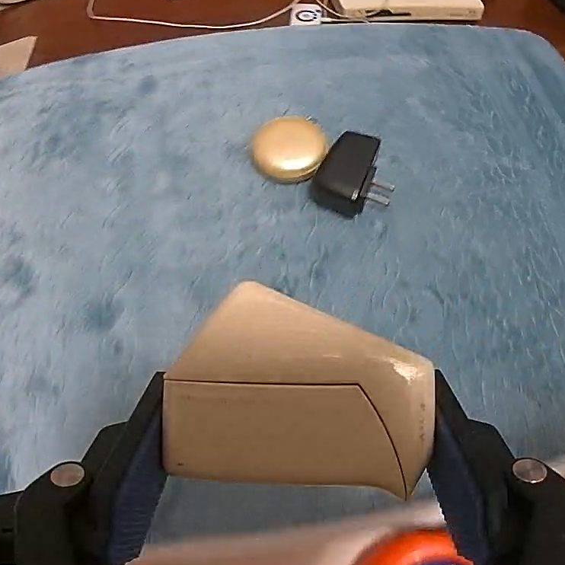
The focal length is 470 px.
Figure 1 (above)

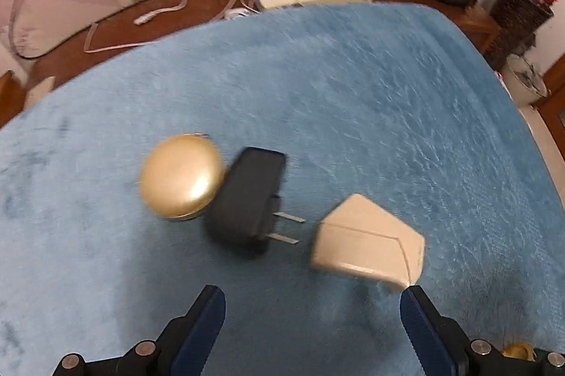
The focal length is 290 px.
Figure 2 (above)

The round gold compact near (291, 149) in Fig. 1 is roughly 5.4 cm across.
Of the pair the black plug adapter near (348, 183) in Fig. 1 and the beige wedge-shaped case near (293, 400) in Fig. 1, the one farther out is the black plug adapter.
